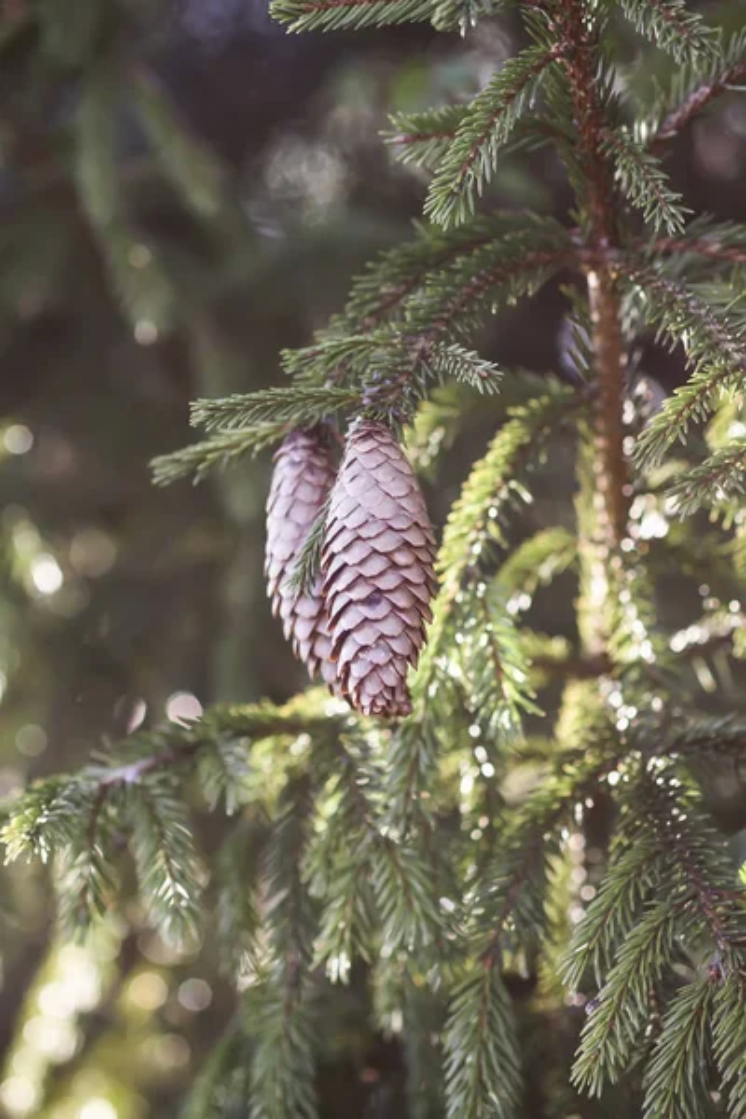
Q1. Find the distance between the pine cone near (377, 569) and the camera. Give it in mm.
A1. I'd say 589 millimeters.

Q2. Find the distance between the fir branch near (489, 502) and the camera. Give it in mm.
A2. I'd say 694 millimeters.

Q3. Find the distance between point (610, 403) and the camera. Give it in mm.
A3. I'd say 733 millimeters.

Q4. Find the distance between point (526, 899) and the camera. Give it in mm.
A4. I'd say 661 millimeters.

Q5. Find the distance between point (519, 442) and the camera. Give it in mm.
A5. I'd say 705 millimeters.

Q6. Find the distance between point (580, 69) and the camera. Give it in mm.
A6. I'd say 617 millimeters.

